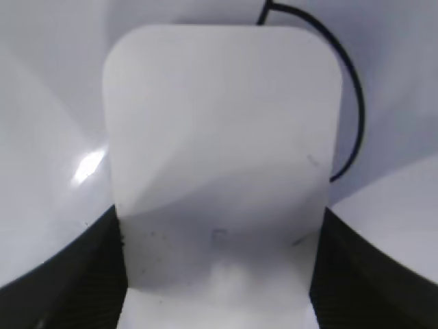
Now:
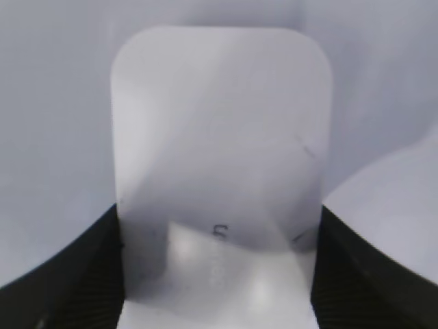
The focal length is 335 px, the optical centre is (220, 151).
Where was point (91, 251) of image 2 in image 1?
on the gripper
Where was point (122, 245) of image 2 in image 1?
on the gripper
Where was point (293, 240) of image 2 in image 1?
moved
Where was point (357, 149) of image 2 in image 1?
out of view
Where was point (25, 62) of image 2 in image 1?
out of view
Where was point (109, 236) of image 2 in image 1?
on the gripper
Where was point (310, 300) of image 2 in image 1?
moved
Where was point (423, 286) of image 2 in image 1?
on the gripper
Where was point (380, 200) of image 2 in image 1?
out of view
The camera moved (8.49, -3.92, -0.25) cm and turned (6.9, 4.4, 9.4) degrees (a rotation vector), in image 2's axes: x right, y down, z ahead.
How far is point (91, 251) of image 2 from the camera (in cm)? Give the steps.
Match in image 1: it moves with the camera, so can't triangulate
Depth by eye ≈ 8.4 cm
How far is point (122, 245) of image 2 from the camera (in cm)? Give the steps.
Match in image 1: it moves with the camera, so can't triangulate
Depth by eye ≈ 10.0 cm
